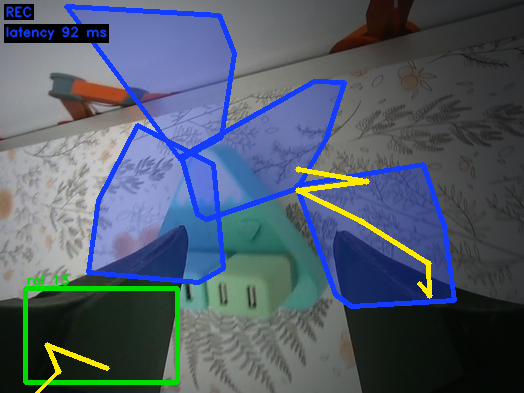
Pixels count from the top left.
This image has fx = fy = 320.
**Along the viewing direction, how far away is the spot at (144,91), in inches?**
Close to 13.2 in.

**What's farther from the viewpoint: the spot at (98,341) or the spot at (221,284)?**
I think the spot at (221,284).

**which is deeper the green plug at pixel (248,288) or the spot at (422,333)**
Farther: the green plug at pixel (248,288)

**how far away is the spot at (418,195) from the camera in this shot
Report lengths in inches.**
8.5 in.

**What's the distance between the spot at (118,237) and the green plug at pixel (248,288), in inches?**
About 8.2 in.

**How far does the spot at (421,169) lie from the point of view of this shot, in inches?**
8.5 in.

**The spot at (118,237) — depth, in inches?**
Estimated at 12.9 in.

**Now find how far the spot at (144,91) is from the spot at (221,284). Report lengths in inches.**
Just about 9.6 in.

